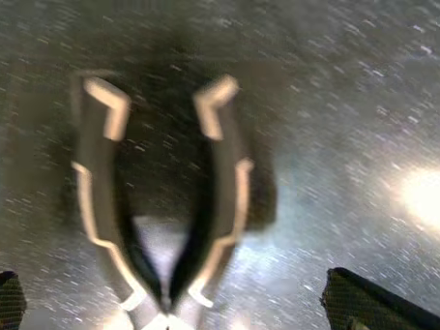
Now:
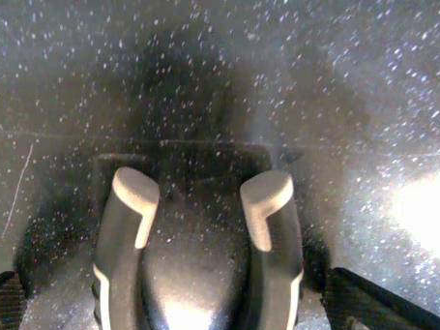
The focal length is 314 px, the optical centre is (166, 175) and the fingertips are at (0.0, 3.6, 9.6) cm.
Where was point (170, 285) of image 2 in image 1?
[143, 189]
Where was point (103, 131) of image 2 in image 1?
[80, 50]
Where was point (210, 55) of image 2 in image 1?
out of view
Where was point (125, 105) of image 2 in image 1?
[96, 26]
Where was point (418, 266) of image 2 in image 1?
[350, 166]
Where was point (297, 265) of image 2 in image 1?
[242, 151]
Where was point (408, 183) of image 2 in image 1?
[336, 91]
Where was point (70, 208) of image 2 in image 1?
[54, 121]
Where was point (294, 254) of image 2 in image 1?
[239, 143]
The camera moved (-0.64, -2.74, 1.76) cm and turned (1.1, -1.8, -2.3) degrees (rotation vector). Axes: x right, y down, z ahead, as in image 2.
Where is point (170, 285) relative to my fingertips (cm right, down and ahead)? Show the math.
Match in image 1: (143, 189)
Lens distortion: small
Corrected for the turn = (143, 189) rotated by (-1.1, 1.8, 2.3) degrees = (152, 194)
Parallax in y = 194 - 285 = -91 px
Pixels from centre = 194 - 175 = 19 px
Depth = (focal length * move down - pixels from centre * move ahead) / parallax = (314 * (-2.74) - 19 * 1.76) / (-91) = (-860.36 - 33.44) / (-91) = -893.8 / (-91) = 9.8 cm
Right of the camera = (x - centre x) * depth / focal length = (170 - 166) * 9.8 / 314 = 0.1 cm
Down from the camera = (y - centre y) * depth / focal length = (285 - 175) * 9.8 / 314 = 3.4 cm
From the fingertips = (right, down, depth) - fingertips = (0.1, 3.4, 9.8) - (0.0, 3.6, 9.6) = (0.1, -0.2, 0.2) cm
Would the fingertips close on that exact spot? yes
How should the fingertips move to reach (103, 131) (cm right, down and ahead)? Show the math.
Match in image 1: (80, 50)
Lens distortion: small
Corrected for the turn = (80, 50) rotated by (-1.1, 1.8, 2.3) degrees = (96, 55)
Parallax in y = 55 - 131 = -76 px
Pixels from centre = 55 - 175 = -120 px
Depth = (focal length * move down - pixels from centre * move ahead) / parallax = (314 * (-2.74) - (-120) * 1.76) / (-76) = (-860.36 - (-211.2)) / (-76) = -649.16 / (-76) = 8.5 cm
Right of the camera = (x - centre x) * depth / focal length = (103 - 166) * 8.5 / 314 = -1.7 cm
Down from the camera = (y - centre y) * depth / focal length = (131 - 175) * 8.5 / 314 = -1.2 cm
From the fingertips = (right, down, depth) - fingertips = (-1.7, -1.2, 8.5) - (0.0, 3.6, 9.6) = (-1.7, -4.8, -1.1) cm
Would the fingertips close on that exact spot? no
